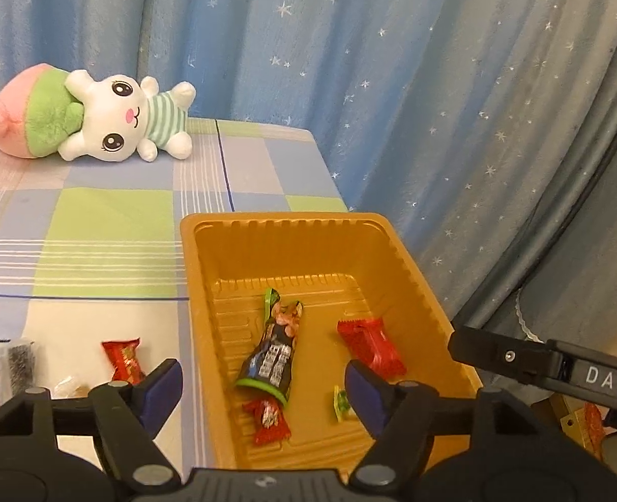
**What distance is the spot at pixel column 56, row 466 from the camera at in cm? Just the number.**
5.0

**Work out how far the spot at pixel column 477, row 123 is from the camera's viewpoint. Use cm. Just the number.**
89.8

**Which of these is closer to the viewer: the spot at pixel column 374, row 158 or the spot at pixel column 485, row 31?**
spot at pixel column 485, row 31

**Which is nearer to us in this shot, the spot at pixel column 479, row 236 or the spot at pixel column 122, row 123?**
spot at pixel column 122, row 123

